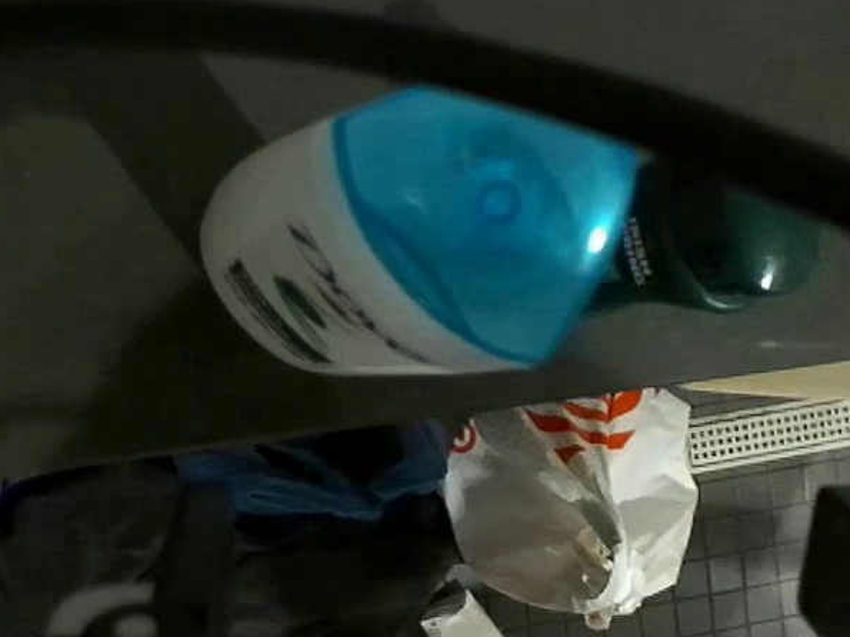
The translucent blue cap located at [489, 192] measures 43 mm across.
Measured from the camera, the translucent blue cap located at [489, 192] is 154 mm away.
